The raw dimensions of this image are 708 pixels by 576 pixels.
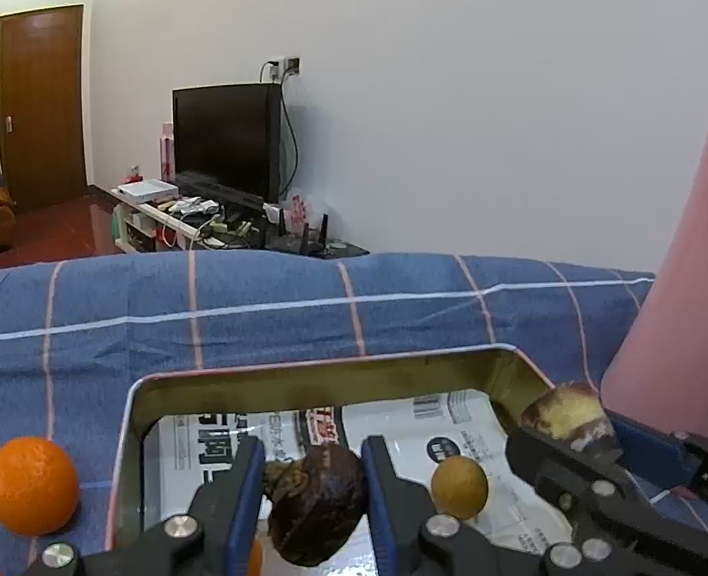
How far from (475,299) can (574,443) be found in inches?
6.12

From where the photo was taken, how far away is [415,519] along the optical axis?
76 mm

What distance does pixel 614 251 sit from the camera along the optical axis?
86.2cm

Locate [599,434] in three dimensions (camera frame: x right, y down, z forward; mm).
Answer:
(85, 45, 116)

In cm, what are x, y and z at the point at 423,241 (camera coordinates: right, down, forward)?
(21.2, -14.3, 125.0)

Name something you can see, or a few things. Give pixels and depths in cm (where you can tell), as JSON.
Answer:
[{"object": "metal tin", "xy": [323, 366], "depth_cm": 19.1}, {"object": "small yellow-brown fruit", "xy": [460, 487], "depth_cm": 15.7}, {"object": "dark wrinkled fruit", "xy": [316, 506], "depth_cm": 9.1}, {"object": "orange fruit", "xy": [254, 565]}, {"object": "blue checked cloth", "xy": [53, 322], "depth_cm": 18.8}]

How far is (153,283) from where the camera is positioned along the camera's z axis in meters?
0.216

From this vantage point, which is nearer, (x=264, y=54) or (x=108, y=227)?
(x=264, y=54)

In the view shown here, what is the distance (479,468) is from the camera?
166 millimetres

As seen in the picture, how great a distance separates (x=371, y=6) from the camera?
3.657 feet

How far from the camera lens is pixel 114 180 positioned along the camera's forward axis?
302.0cm

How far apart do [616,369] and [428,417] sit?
0.494 ft

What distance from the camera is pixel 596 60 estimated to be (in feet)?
2.466

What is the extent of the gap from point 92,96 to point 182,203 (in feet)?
8.833

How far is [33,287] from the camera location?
0.195 m

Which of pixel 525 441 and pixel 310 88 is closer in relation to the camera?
pixel 525 441

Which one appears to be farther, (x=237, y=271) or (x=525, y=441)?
(x=237, y=271)

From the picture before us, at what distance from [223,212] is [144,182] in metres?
0.800
